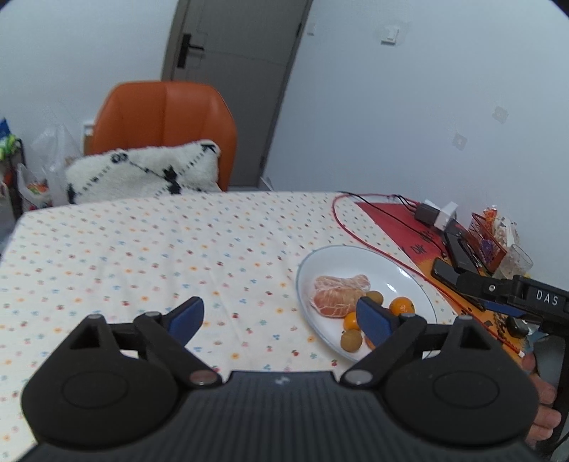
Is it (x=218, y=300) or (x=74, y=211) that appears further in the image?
(x=74, y=211)

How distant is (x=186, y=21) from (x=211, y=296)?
5.589 ft

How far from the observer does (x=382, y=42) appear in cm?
95.9

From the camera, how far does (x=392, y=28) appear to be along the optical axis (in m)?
0.885

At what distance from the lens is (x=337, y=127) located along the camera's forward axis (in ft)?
4.403

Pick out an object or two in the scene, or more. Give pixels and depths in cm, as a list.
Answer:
- plate (359, 254): 39.8 cm
- peeled segments (338, 295): 31.3 cm
- orange chair (160, 117): 73.7 cm
- white cushion (142, 171): 65.0 cm

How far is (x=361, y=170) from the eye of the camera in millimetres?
1226

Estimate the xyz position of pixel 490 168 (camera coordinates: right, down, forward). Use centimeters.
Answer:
(71.9, -23.6, 67.6)

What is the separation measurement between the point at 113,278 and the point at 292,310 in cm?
22.8

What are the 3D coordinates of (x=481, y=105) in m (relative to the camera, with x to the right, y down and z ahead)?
(0.714, -0.472, 0.650)

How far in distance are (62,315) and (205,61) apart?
5.616ft

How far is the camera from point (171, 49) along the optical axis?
1.226m

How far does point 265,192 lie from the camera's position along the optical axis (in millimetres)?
558

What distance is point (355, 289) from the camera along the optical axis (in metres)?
0.322

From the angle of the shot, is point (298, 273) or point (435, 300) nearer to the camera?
point (298, 273)

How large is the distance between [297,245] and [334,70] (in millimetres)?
1329

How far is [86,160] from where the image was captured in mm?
551

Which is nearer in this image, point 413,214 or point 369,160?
point 413,214
